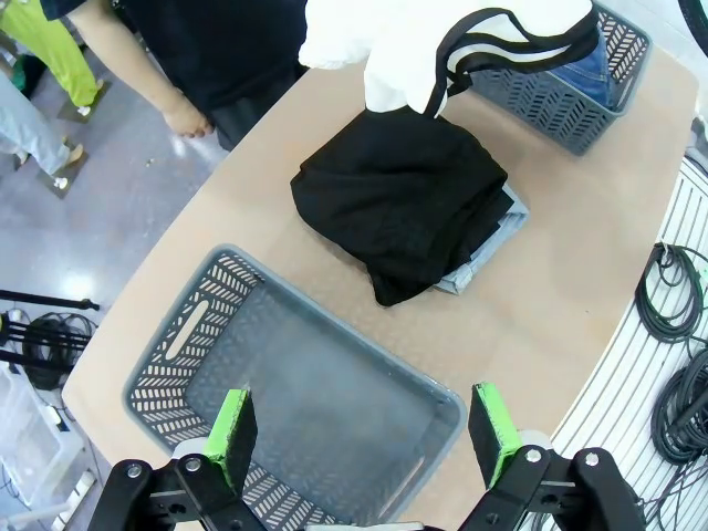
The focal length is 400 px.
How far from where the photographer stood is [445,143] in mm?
439

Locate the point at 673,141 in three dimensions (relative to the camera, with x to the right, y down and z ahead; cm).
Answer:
(54.3, -21.6, 49.5)

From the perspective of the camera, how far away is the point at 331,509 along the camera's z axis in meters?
0.435

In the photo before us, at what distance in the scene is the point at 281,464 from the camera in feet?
1.498

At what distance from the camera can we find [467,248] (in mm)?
445

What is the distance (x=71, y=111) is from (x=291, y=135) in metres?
2.204

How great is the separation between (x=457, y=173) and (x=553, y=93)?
179 millimetres

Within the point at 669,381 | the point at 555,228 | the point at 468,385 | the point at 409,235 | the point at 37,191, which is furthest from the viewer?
the point at 37,191

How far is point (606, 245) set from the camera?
1.558 feet

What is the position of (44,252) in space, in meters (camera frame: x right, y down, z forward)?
(-1.600, -0.083, 1.641)

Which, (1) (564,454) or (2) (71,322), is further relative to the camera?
(2) (71,322)

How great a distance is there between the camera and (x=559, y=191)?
1.641ft

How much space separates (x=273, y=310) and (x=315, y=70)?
0.390 m

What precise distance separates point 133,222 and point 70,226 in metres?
0.444

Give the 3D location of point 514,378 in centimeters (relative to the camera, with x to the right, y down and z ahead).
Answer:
(19.9, 13.5, 45.2)

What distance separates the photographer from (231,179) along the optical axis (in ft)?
1.849

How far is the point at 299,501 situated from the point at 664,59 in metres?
0.981

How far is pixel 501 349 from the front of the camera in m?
0.463

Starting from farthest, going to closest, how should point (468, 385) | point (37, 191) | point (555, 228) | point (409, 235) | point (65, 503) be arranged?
point (37, 191) > point (65, 503) > point (555, 228) > point (468, 385) > point (409, 235)

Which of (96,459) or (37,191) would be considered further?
(37,191)

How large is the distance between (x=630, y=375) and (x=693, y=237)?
323 mm

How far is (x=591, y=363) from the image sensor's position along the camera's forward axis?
0.442 metres

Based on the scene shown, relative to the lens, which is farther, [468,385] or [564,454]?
[564,454]
